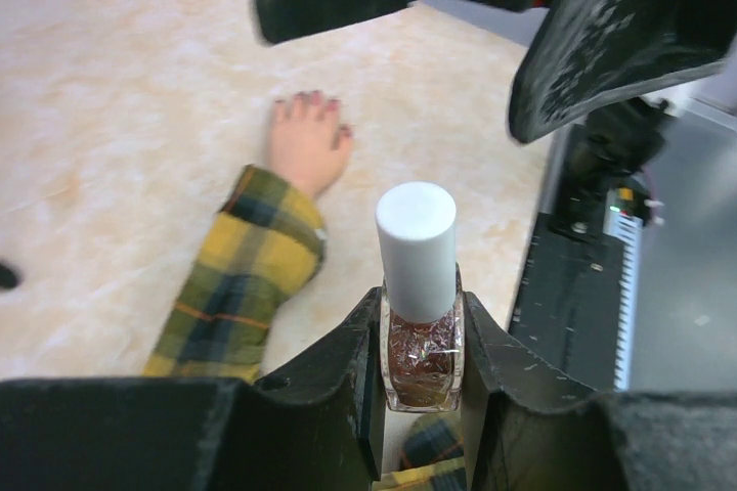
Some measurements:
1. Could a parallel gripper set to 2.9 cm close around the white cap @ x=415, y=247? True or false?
True.
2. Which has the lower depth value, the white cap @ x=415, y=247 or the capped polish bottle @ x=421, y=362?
The white cap.
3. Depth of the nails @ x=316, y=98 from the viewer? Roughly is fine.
52 cm.
